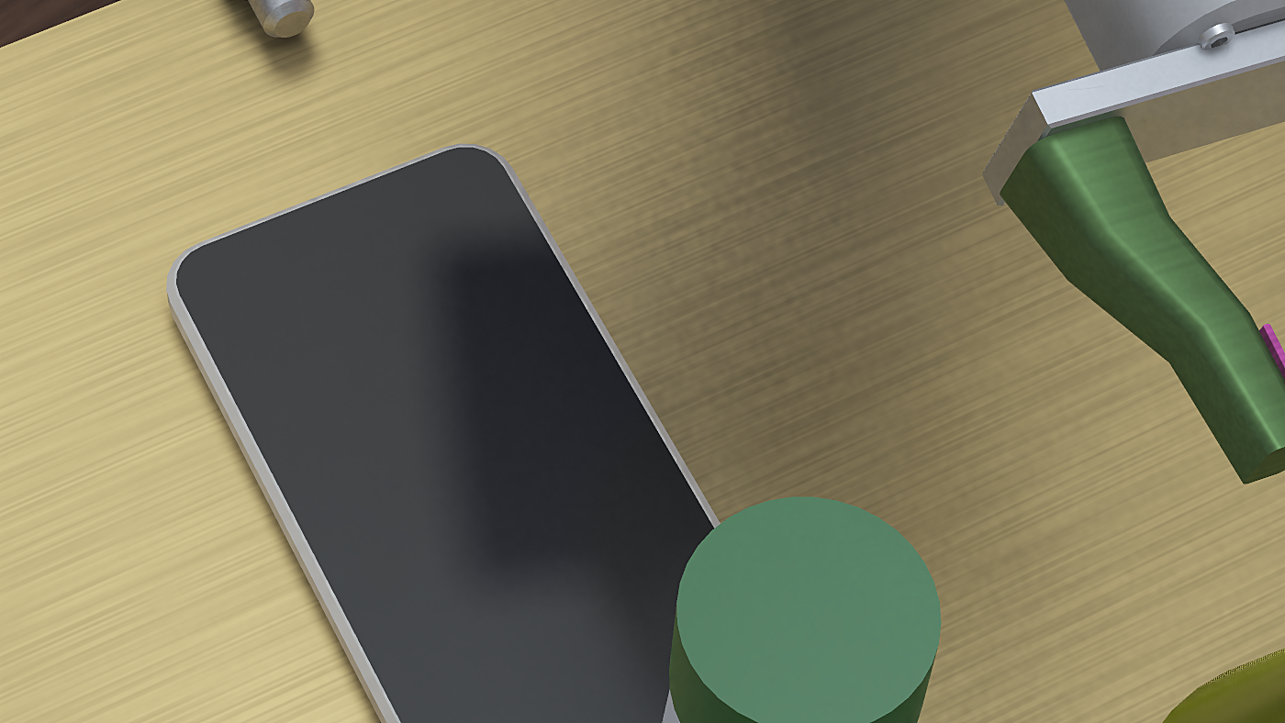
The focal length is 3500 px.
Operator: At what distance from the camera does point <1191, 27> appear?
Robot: 18.6 in.
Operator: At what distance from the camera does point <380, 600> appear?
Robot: 25.3 in.
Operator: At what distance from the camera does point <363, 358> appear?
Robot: 26.4 in.
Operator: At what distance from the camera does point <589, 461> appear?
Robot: 26.0 in.
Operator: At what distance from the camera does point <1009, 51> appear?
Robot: 28.5 in.
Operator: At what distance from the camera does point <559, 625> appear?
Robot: 25.3 in.
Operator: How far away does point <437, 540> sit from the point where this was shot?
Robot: 25.6 in.
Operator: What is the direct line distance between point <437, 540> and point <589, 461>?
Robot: 1.3 in.
